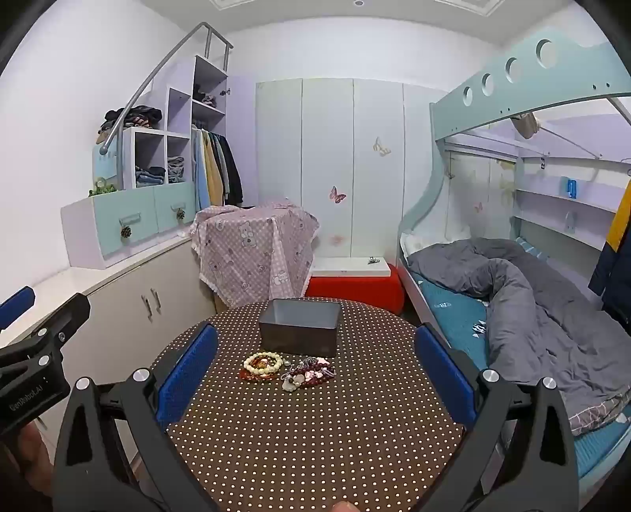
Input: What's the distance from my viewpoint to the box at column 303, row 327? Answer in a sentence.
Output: From where the picture was taken, the box at column 303, row 327 is about 40.9 centimetres away.
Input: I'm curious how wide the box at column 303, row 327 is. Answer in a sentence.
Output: The box at column 303, row 327 is roughly 13.9 centimetres across.
